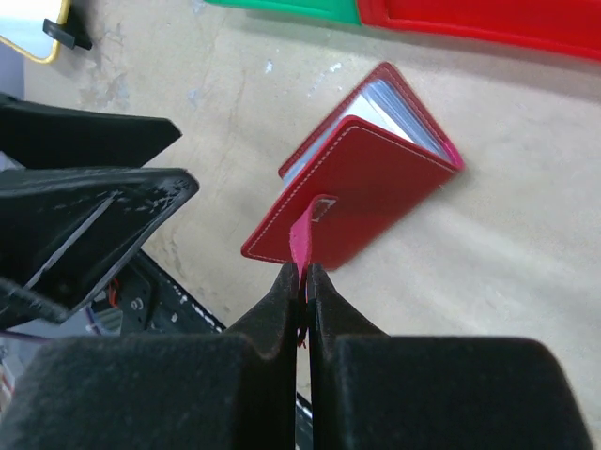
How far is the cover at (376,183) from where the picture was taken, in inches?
About 7.0 inches

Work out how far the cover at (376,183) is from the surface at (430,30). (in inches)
About 2.8 inches

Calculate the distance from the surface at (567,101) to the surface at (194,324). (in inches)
About 13.4 inches

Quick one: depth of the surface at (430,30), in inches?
About 6.4 inches

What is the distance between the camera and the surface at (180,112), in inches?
About 12.6 inches

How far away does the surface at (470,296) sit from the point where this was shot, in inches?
About 8.2 inches

